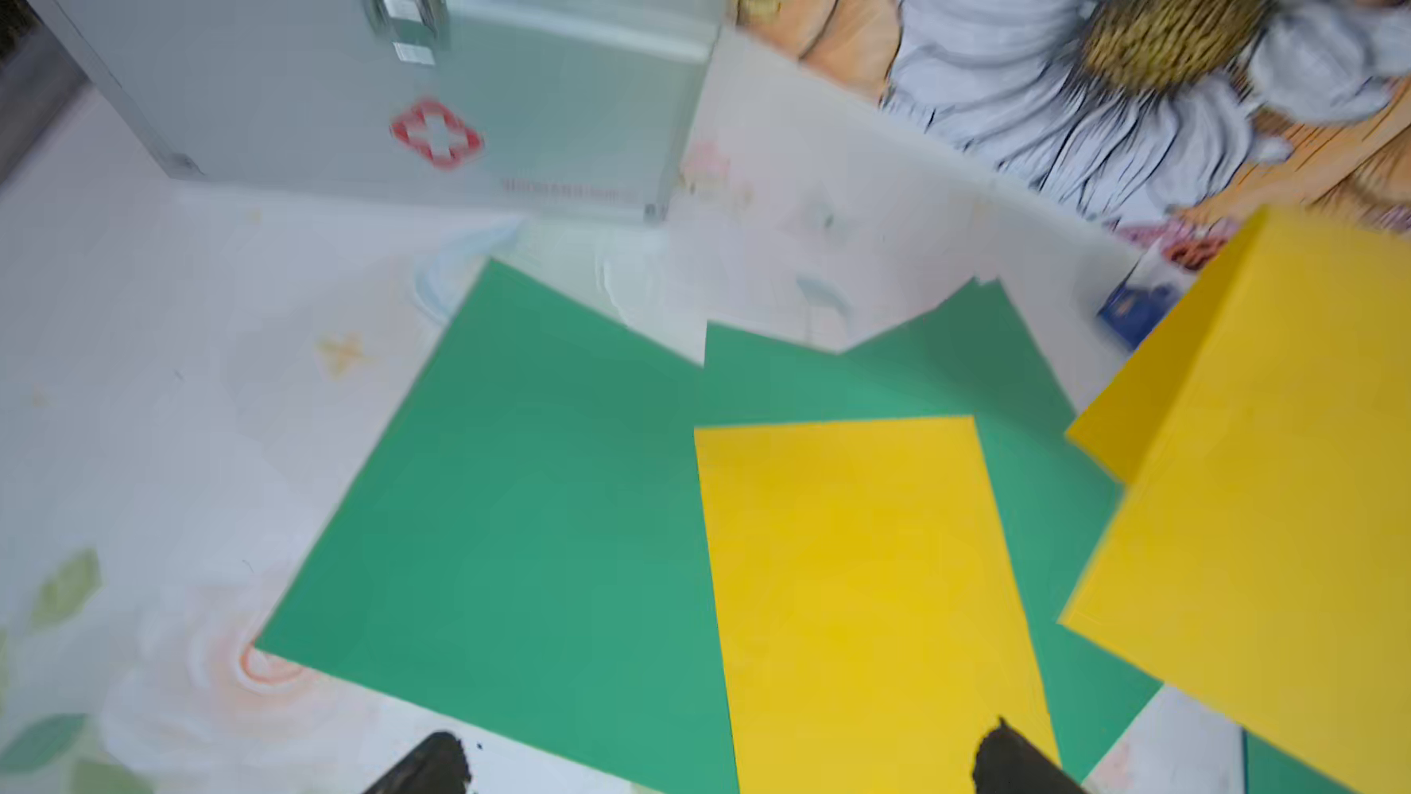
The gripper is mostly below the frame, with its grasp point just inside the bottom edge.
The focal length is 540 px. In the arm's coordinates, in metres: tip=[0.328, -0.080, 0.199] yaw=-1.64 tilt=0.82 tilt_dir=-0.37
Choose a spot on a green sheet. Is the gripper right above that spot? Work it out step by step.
Green sheet: at (503, 588)
Spot straight below the gripper: (616, 686)
Error right in the picture ≈ -0.056 m
Error up in the picture ≈ 0.043 m
Picture right, in the arm's axes = (cos(yaw), sin(yaw)) = (cos(-1.64), sin(-1.64)) = (-0.069, -0.998)
Picture up, in the arm's axes = (-sin(yaw), cos(yaw)) = (0.998, -0.069)
Move = error right × picture right + error up × picture up = -0.056 × (-0.069, -0.998) + 0.043 × (0.998, -0.069) = (0.047, 0.053) m
Goal = tip + move = (0.328, -0.080) + (0.047, 0.053) = (0.375, -0.027) m
Distance to move = √(0.047² + 0.053²) = 0.071 m
Lined up (within 0.02 m)? 0.071 ≥ 0.02, so no
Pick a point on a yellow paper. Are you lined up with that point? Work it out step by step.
Yellow paper: at (880, 661)
Spot straight below the gripper: (616, 686)
Error right in the picture ≈ 0.152 m
Error up in the picture ≈ 0.008 m
Picture right, in the arm's axes = (cos(yaw), sin(yaw)) = (cos(-1.64), sin(-1.64)) = (-0.069, -0.998)
Picture up, in the arm's axes = (-sin(yaw), cos(yaw)) = (0.998, -0.069)
Move = error right × picture right + error up × picture up = 0.152 × (-0.069, -0.998) + 0.008 × (0.998, -0.069) = (-0.003, -0.152) m
Goal = tip + move = (0.328, -0.080) + (-0.003, -0.152) = (0.325, -0.232) m
Distance to move = √((-0.003)² + (-0.152)²) = 0.152 m
Lined up (within 0.02 m)? 0.152 ≥ 0.02, so no
